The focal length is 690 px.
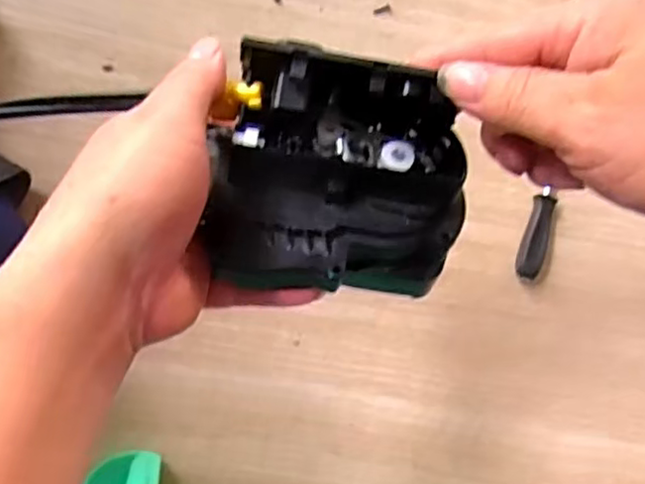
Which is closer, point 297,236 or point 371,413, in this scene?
point 297,236

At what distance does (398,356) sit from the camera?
622mm

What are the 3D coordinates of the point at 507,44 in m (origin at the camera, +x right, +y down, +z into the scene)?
(0.068, -0.073, 0.253)

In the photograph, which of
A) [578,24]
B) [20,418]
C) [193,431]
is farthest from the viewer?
[193,431]

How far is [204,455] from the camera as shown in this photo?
604 mm

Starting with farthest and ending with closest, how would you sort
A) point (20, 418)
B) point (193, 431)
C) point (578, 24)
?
point (193, 431), point (578, 24), point (20, 418)

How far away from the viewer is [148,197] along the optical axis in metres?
0.232

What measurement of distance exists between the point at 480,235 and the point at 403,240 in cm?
35.5

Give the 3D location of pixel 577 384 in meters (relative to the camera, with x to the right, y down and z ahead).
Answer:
(0.240, 0.134, 0.645)

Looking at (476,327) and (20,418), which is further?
(476,327)

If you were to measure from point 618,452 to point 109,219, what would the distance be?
583mm

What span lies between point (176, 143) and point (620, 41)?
0.509ft

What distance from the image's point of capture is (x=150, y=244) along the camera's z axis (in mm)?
235

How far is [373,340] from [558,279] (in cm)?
18.6

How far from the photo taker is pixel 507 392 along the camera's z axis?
2.078ft

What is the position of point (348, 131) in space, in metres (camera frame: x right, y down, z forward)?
(0.011, -0.048, 0.298)

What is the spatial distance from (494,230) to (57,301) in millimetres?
484

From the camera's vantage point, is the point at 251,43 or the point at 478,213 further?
the point at 478,213

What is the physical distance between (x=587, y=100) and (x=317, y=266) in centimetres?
12.1

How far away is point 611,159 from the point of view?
8.86 inches

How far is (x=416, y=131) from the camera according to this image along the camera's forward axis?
301 millimetres

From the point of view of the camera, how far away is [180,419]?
60.0 cm

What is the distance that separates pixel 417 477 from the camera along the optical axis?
0.614 m
